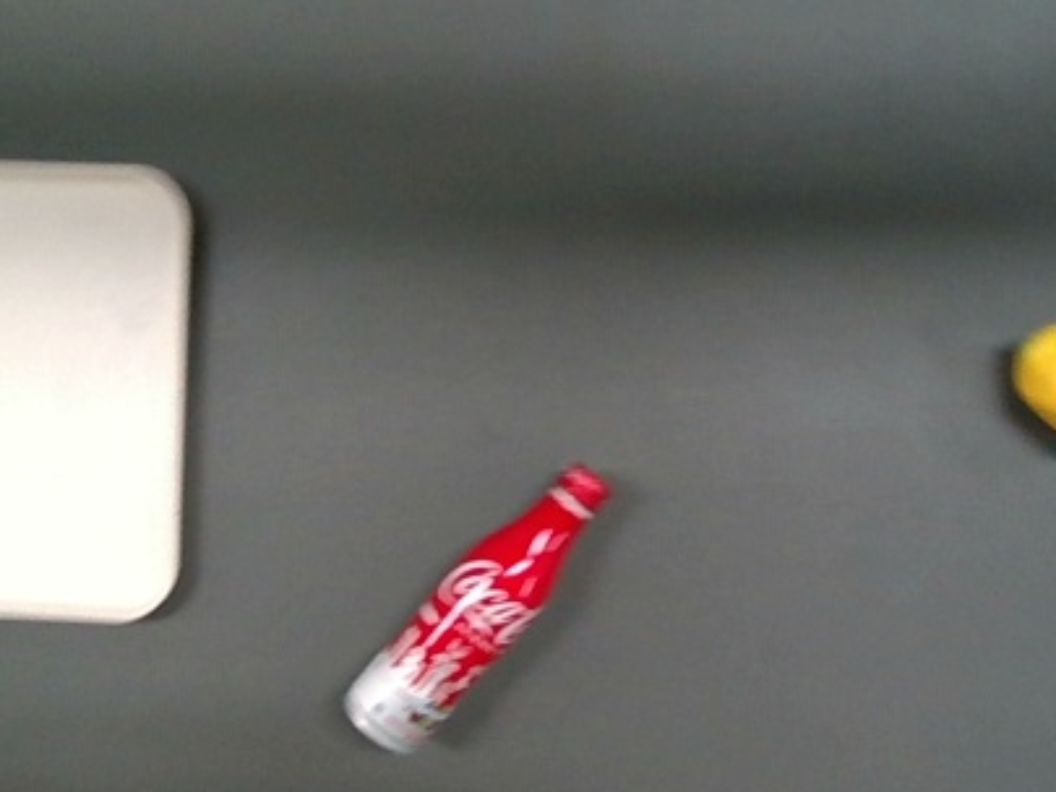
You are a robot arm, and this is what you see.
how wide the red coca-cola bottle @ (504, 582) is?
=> 5.0 centimeters
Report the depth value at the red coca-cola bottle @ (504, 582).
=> 54.9 centimeters
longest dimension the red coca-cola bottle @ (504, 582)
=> 19.2 centimeters
